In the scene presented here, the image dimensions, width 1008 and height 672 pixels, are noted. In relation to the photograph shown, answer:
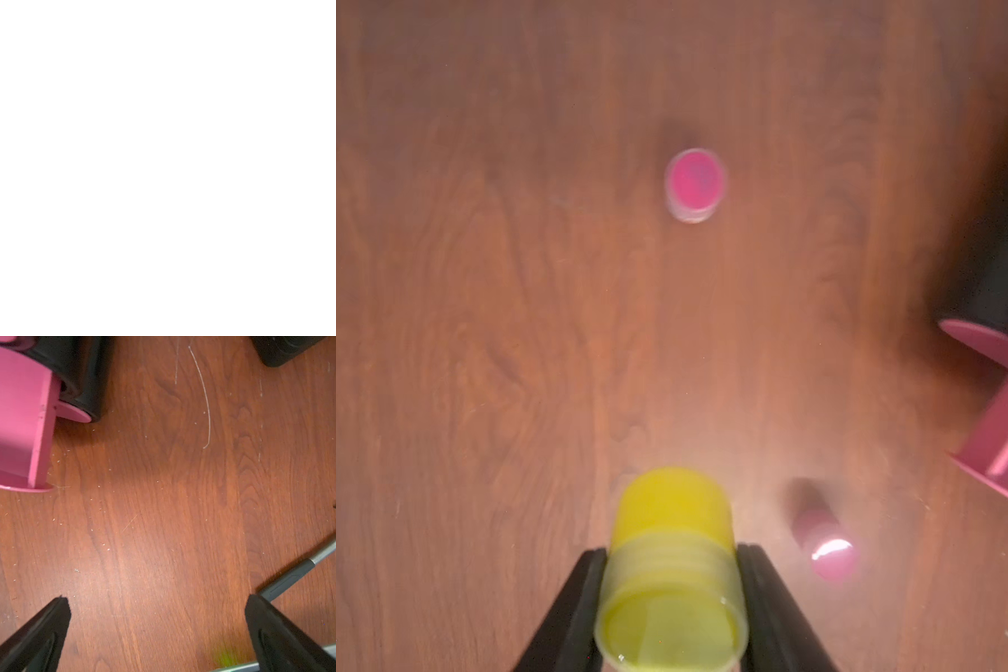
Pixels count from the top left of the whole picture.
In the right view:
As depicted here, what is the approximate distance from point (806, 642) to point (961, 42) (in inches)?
13.21

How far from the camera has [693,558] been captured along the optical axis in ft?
0.254

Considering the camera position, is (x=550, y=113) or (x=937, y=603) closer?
(x=550, y=113)

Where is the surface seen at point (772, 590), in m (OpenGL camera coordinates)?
(0.020, -0.048, -0.074)

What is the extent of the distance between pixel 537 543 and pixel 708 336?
19.1 centimetres

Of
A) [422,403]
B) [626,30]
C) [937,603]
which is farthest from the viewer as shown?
[937,603]

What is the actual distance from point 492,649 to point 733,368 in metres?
0.273

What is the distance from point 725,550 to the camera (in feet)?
0.275

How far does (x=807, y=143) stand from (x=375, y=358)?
12.70 inches

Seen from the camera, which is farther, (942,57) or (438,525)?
(438,525)

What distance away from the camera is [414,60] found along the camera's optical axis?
0.240 meters

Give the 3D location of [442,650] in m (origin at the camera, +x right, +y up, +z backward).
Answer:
(-0.176, -0.225, -0.286)

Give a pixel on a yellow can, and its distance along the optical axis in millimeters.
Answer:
(670,559), 77 millimeters

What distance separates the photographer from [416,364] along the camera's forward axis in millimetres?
260

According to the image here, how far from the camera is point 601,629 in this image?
0.074 meters

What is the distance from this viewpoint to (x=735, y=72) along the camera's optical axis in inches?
9.62

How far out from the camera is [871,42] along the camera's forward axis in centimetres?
24.4

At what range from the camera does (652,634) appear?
0.239ft
